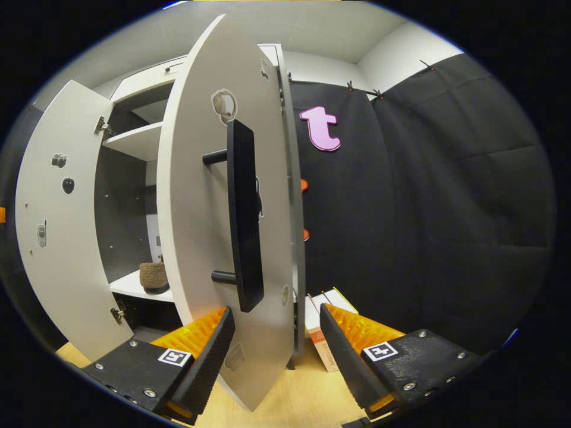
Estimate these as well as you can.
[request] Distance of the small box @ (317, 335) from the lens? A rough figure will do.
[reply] 359 mm
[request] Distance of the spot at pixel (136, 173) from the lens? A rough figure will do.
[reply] 541 mm
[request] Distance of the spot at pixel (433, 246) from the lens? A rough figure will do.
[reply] 696 mm
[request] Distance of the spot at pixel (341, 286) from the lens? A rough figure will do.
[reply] 823 mm
